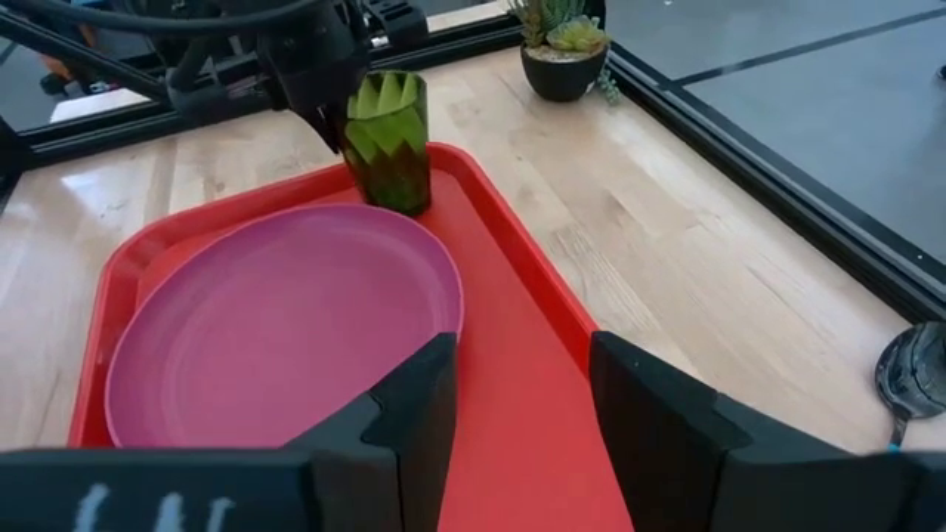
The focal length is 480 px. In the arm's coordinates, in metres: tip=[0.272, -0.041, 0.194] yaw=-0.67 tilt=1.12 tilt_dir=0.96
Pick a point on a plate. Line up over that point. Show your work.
Plate: at (311, 300)
Spot straight below the gripper: below the image
Gap right in the image ≈ -0.167 m
Gap up in the image ≈ 0.189 m
Image right, in the arm's axes = (cos(yaw), sin(yaw)) = (cos(-0.67), sin(-0.67)) = (0.784, -0.621)
Image up, in the arm's axes = (-sin(yaw), cos(yaw)) = (0.621, 0.784)
Move = gap right × image right + gap up × image up = -0.167 × (0.784, -0.621) + 0.189 × (0.621, 0.784) = (-0.014, 0.252) m
New position = tip + move = (0.272, -0.041) + (-0.014, 0.252) = (0.258, 0.211) m
Distance to move = √((-0.014)² + 0.252²) = 0.252 m
Lined up to begin with (within 0.02 m)? 0.252 ≥ 0.02, so no
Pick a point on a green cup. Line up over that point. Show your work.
Green cup: at (386, 117)
Spot straight below the gripper: below the image
Gap right in the image ≈ -0.091 m
Gap up in the image ≈ 0.282 m
Image right, in the arm's axes = (cos(yaw), sin(yaw)) = (cos(-0.67), sin(-0.67)) = (0.784, -0.621)
Image up, in the arm's axes = (-sin(yaw), cos(yaw)) = (0.621, 0.784)
Move = gap right × image right + gap up × image up = -0.091 × (0.784, -0.621) + 0.282 × (0.621, 0.784) = (0.104, 0.278) m
New position = tip + move = (0.272, -0.041) + (0.104, 0.278) = (0.376, 0.237) m
Distance to move = √(0.104² + 0.278²) = 0.297 m
Lined up to begin with (within 0.02 m)? 0.297 ≥ 0.02, so no
